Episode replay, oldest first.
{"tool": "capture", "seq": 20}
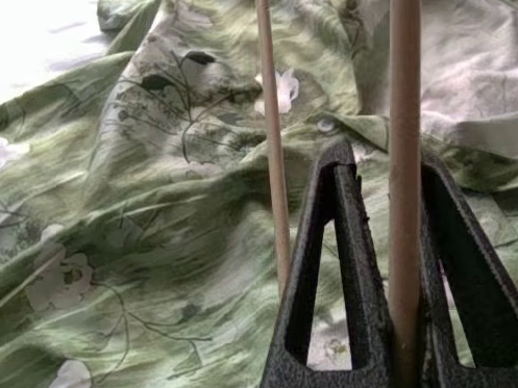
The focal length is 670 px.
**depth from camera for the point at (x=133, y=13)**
60.1cm

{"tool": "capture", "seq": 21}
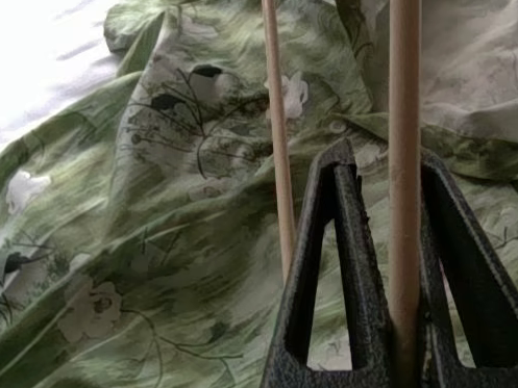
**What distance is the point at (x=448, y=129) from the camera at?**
43.2cm

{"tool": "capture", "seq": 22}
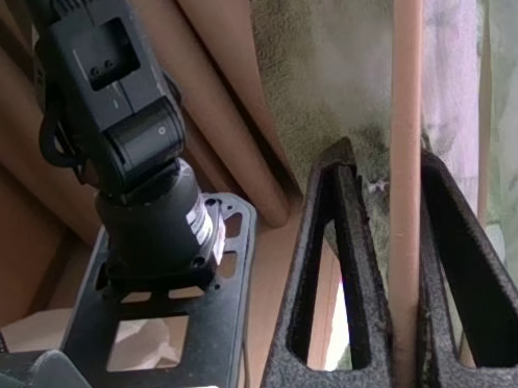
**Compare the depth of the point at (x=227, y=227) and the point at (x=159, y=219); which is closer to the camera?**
the point at (x=159, y=219)

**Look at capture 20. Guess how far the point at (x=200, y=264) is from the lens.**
44.1cm

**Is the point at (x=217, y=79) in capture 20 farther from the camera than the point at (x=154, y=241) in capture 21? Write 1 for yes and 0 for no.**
1

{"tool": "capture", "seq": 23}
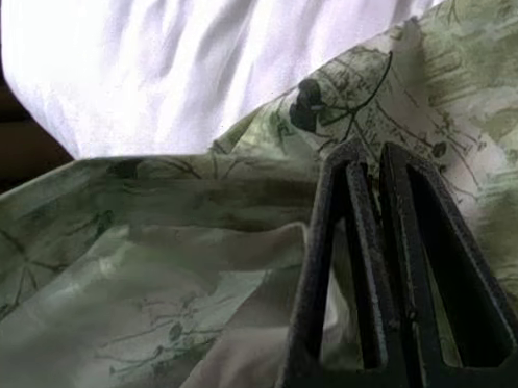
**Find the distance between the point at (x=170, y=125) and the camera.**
54.7cm

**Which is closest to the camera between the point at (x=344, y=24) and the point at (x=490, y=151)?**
the point at (x=490, y=151)

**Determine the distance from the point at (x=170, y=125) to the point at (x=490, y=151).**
28.8cm

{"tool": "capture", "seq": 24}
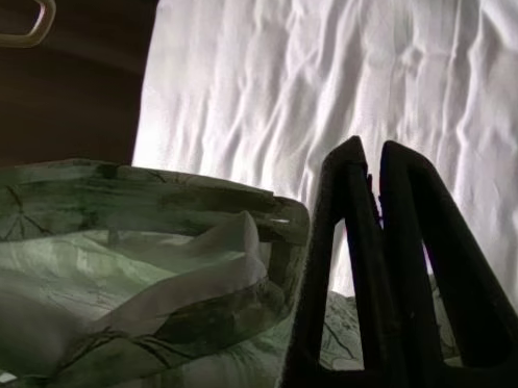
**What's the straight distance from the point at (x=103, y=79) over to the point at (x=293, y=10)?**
110.4cm

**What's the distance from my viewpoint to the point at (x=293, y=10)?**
73.4cm

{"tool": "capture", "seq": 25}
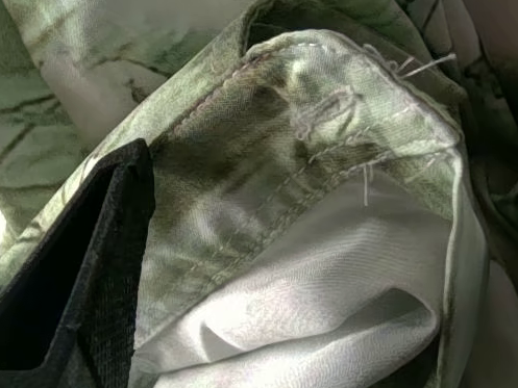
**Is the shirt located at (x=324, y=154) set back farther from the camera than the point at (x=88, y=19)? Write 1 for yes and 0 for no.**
0

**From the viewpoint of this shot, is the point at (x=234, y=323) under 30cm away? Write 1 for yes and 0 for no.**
1

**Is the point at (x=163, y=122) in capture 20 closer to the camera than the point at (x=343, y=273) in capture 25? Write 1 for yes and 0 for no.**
0

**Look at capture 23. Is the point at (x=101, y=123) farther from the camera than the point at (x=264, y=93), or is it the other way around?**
the point at (x=101, y=123)

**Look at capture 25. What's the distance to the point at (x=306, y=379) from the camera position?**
11.2cm

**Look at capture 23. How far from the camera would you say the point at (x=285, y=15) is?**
42.9cm

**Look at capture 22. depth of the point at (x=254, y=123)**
151.8cm

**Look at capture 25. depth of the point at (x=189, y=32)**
13.0cm

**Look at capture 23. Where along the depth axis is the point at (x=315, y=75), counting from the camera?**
35.7cm

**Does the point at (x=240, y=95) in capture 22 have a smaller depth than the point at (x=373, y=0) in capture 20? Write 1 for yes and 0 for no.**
0

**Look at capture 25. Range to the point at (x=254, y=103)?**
11.3cm

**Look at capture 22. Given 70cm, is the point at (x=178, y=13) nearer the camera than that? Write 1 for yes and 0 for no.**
0

